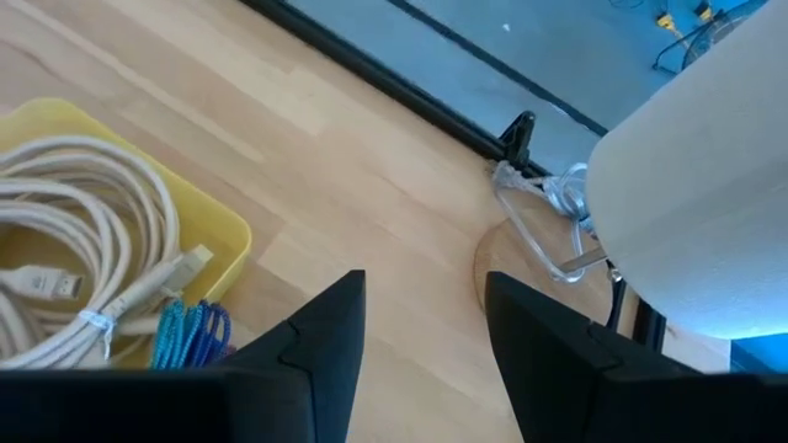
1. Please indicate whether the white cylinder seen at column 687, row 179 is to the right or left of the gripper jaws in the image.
right
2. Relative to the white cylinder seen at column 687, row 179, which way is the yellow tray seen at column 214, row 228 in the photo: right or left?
left
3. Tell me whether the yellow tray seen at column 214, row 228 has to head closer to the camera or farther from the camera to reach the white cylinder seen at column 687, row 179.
closer
